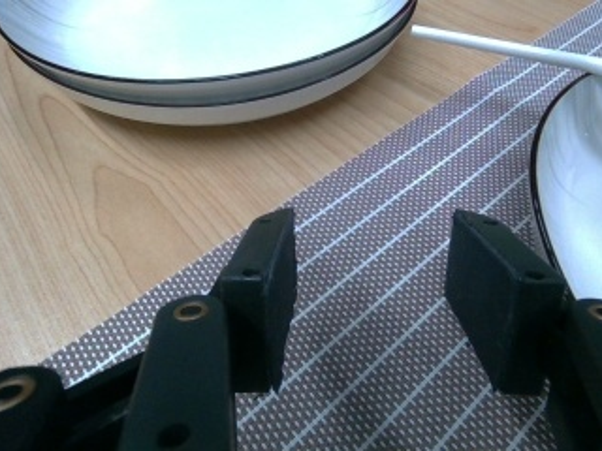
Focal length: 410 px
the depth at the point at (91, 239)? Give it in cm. 14.6cm
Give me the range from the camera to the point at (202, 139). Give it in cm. 17.3cm
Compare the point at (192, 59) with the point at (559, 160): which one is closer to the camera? the point at (559, 160)
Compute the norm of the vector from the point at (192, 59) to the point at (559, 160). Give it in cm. 16.1cm
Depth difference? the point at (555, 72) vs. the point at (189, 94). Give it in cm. 5.7cm
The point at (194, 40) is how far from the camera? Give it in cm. 20.3cm
